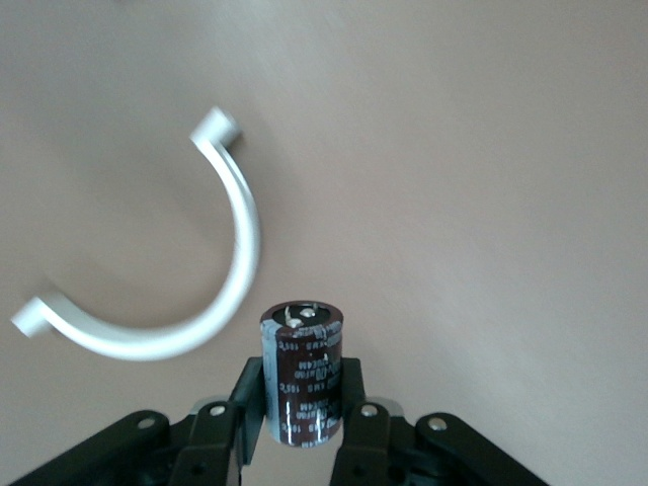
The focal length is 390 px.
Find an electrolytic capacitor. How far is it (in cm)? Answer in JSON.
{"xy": [300, 329], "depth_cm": 13.3}
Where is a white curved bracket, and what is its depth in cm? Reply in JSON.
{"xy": [104, 338], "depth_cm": 26.3}
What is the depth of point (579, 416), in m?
0.289
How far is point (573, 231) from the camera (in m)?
0.266
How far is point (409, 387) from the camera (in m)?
0.287
